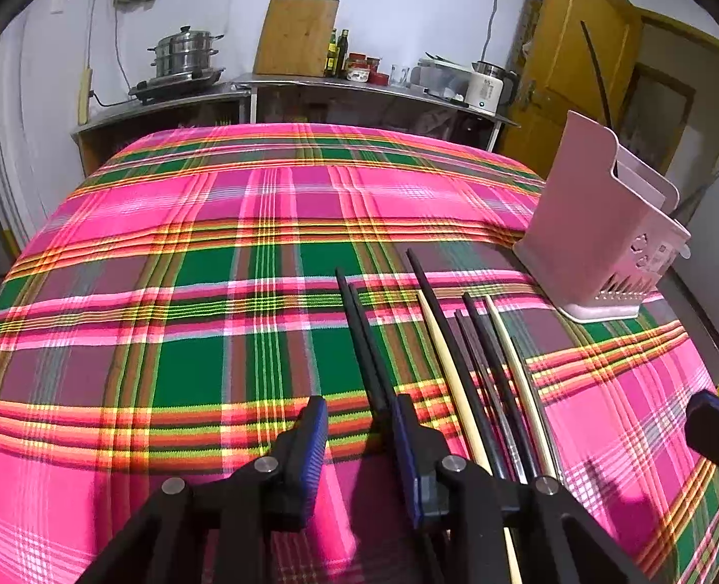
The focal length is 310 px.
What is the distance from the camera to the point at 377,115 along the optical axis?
1.35 m

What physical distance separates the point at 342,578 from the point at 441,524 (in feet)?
0.18

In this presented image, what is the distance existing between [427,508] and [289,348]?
0.332ft

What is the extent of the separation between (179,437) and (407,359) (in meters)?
0.11

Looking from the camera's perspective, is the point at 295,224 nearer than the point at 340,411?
No

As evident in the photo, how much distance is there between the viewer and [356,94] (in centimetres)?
126.2

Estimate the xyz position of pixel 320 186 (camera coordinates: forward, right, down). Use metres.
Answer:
(0.273, -0.036, -0.098)

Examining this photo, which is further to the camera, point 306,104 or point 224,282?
point 306,104

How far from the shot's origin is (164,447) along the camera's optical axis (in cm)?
9.8

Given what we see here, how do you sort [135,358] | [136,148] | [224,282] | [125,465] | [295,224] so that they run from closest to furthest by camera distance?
[125,465], [135,358], [224,282], [295,224], [136,148]

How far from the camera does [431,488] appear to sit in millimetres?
66

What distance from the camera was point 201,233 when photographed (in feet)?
0.66

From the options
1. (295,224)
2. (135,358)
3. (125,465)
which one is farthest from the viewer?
(295,224)

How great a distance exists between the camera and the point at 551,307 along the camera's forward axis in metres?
0.20

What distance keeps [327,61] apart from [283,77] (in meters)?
0.27

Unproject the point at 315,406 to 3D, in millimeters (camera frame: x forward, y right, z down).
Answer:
(109, -17, 42)

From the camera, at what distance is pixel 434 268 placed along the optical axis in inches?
8.21

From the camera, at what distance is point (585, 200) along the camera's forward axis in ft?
0.57

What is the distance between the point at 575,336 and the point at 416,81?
5.022 ft

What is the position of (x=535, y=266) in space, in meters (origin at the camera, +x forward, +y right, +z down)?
(0.233, 0.148, -0.025)

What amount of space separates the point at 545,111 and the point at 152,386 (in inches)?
69.36

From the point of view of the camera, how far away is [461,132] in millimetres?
1427

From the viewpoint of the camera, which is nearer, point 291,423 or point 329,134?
point 291,423
